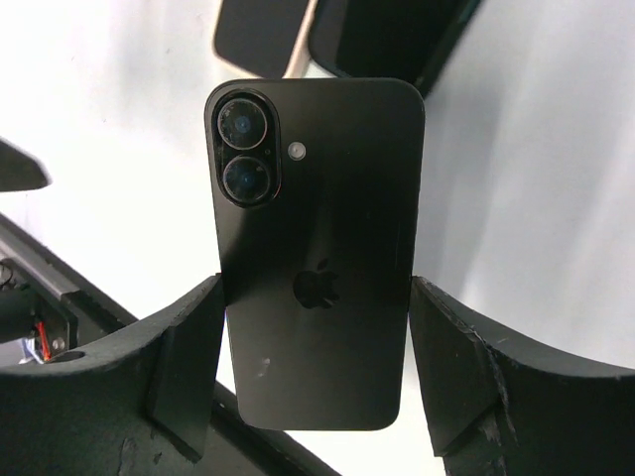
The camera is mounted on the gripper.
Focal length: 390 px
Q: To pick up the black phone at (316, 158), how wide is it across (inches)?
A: 2.8
